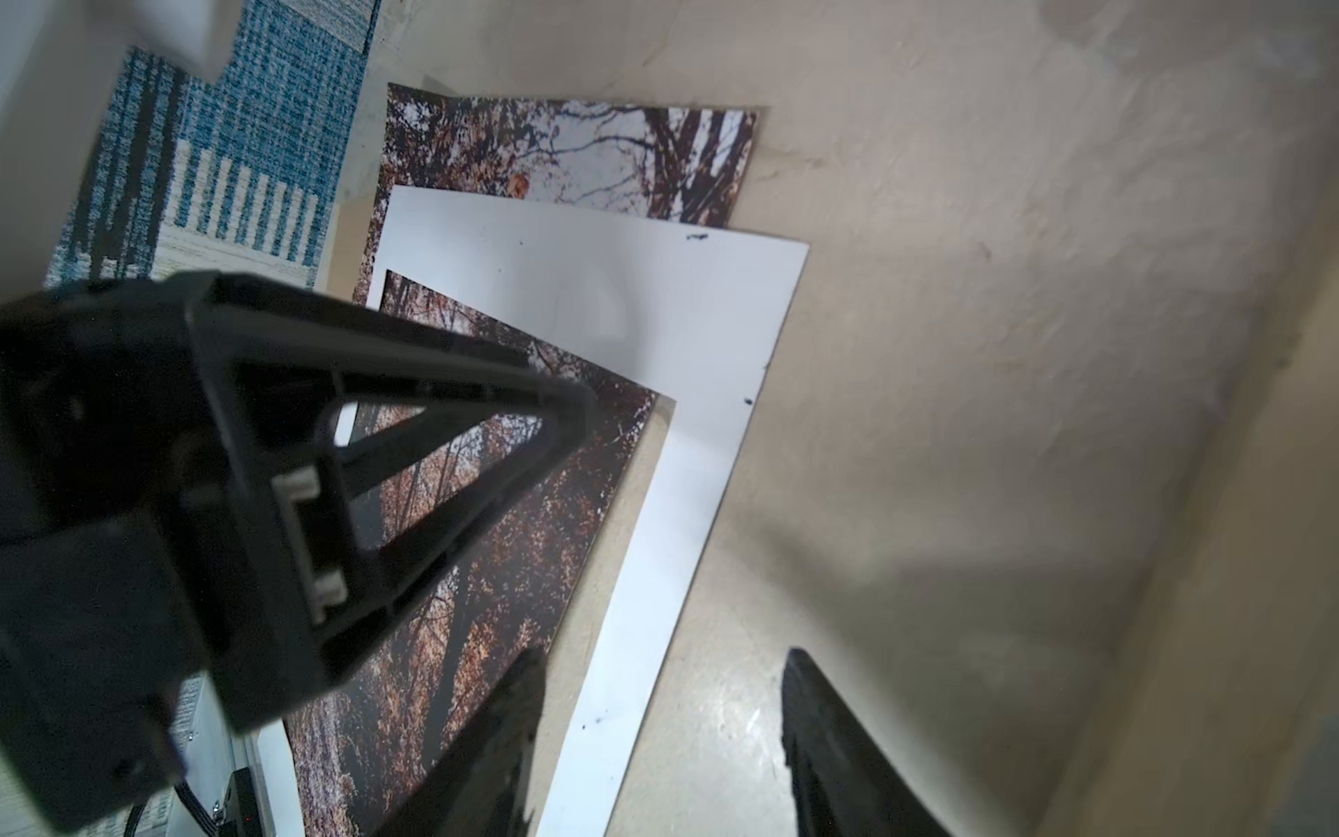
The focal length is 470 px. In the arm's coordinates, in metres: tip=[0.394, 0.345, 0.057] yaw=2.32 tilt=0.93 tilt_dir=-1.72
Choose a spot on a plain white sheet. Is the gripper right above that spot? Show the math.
Plain white sheet: pixel (657, 298)
Going straight down, the gripper lands at: (753, 642)
Error right in the picture ≈ -0.028 m
Error up in the picture ≈ 0.098 m
Picture right, in the arm's axes = (cos(yaw), sin(yaw)) = (cos(2.32), sin(2.32)) = (-0.681, 0.732)
Picture up, in the arm's axes = (-sin(yaw), cos(yaw)) = (-0.732, -0.681)
Move = error right * picture right + error up * picture up = -0.028 * (-0.681, 0.732) + 0.098 * (-0.732, -0.681) = (-0.053, -0.087) m
Goal = tip + move = (0.394, 0.345) + (-0.053, -0.087) = (0.341, 0.258) m
Distance to move = sqrt((-0.053)^2 + (-0.087)^2) = 0.102 m
Lined up (within 0.02 m)? 0.102 >= 0.02, so no
